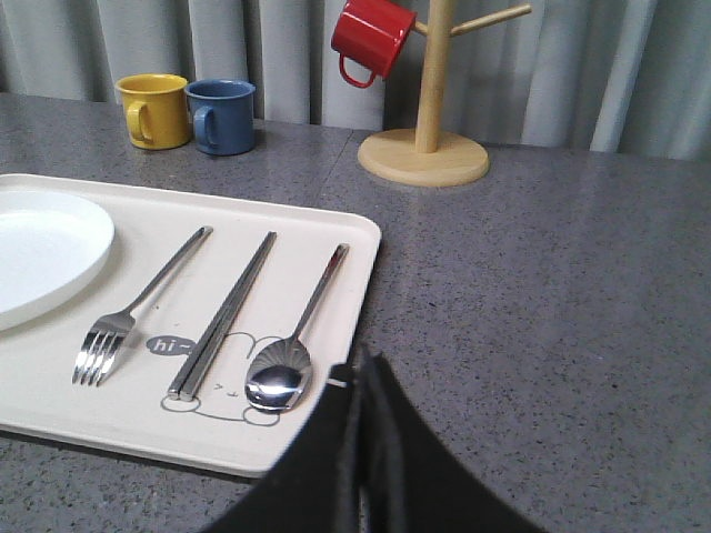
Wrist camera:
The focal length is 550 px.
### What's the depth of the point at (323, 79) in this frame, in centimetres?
Around 70.2 centimetres

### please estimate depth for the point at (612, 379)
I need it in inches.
Around 13.4 inches

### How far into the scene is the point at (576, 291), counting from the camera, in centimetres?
Around 41.8 centimetres

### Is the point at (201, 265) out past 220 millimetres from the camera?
Yes

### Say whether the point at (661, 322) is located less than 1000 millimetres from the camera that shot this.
Yes

